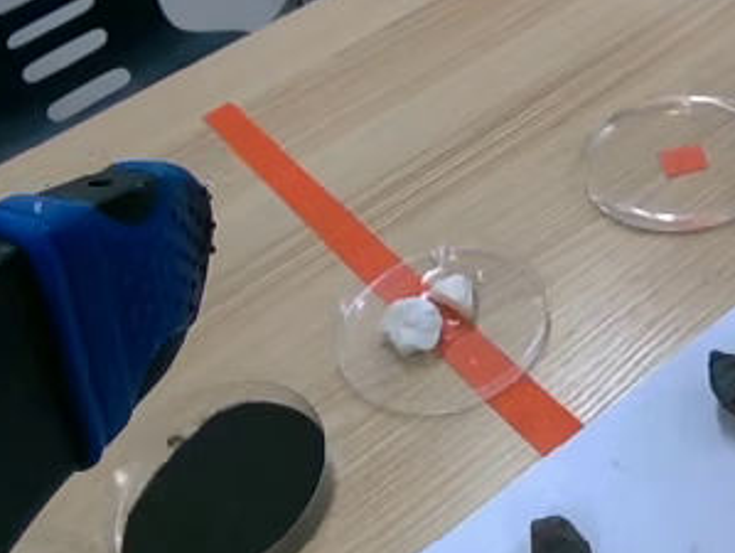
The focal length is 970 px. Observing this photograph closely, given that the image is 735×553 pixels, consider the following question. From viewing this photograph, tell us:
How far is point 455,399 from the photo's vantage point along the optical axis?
1.264 ft

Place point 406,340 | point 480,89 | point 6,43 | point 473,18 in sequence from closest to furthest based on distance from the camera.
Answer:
point 406,340
point 480,89
point 473,18
point 6,43

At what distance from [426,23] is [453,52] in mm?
45

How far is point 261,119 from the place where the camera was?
56.5 centimetres

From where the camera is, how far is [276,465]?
15.01 inches

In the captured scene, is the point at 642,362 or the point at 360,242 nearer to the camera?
the point at 642,362

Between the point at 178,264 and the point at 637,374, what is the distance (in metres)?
0.29

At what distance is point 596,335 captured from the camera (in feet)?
1.27

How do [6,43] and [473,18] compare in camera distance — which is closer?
[473,18]

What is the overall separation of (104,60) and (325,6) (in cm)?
63.4

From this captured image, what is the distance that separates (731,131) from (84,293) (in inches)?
16.32

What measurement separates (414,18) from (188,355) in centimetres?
27.5

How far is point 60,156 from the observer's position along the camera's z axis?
0.59m

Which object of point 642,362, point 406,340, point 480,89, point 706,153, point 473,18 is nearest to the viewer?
point 642,362

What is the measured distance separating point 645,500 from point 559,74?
26.9 centimetres

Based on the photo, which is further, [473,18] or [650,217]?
[473,18]

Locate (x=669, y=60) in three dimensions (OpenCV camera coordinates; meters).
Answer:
(0.164, -0.118, 0.505)

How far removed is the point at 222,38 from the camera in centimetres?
121.0

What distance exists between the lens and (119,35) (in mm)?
1198

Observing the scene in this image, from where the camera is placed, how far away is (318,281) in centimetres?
45.6

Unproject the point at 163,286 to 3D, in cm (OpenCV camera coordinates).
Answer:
(-2.2, 0.1, 11.1)

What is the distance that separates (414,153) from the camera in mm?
505

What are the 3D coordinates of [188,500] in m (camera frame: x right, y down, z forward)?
(-0.067, 0.084, 0.384)
